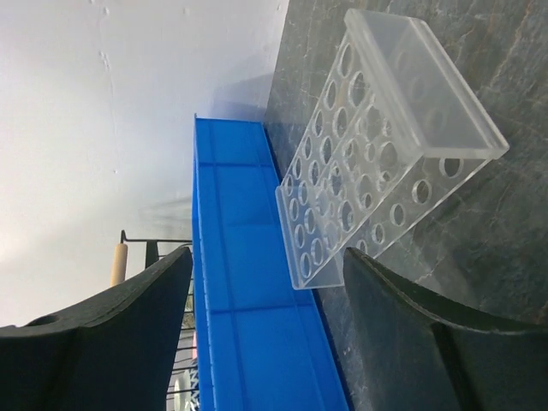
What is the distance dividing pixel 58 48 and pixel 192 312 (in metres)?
0.410

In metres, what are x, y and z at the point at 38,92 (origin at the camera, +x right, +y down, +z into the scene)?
(-0.263, -0.127, 0.371)

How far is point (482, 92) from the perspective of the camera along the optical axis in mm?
118

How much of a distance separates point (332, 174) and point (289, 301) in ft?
0.415

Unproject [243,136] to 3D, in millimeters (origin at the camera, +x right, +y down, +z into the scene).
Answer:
(-33, -81, 388)

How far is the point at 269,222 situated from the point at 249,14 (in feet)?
0.738

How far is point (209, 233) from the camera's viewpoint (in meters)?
0.281

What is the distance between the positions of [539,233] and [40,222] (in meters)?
0.615

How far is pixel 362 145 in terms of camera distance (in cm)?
13.7

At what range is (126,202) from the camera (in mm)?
527

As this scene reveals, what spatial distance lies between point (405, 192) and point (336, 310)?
4.28 inches

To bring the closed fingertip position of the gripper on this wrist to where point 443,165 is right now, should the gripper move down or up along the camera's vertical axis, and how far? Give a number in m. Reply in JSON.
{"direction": "up", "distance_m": 0.037}

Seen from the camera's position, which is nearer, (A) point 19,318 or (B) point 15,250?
(B) point 15,250

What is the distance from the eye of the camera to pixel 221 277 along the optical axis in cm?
25.4

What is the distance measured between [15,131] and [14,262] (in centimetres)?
30.2

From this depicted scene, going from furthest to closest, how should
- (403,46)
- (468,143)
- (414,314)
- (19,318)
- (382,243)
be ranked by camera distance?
(19,318), (382,243), (403,46), (468,143), (414,314)

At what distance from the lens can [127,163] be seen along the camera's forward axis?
469 mm

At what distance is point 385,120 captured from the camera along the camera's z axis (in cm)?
11.8

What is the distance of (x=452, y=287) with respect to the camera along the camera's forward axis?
13.2 cm

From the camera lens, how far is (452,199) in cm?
13.1

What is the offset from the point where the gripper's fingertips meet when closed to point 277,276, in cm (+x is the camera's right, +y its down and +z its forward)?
(0.6, 3.5, 11.7)

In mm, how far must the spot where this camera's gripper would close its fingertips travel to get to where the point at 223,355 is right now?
104

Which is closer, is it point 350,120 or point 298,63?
point 350,120

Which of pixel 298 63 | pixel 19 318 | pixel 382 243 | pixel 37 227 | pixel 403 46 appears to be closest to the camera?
pixel 403 46

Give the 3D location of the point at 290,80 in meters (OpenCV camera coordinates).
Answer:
(0.018, -0.120, 0.320)

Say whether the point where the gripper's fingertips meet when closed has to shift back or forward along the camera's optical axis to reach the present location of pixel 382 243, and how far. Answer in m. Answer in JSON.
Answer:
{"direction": "forward", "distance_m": 0.029}

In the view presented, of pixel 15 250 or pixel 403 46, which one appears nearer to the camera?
pixel 403 46
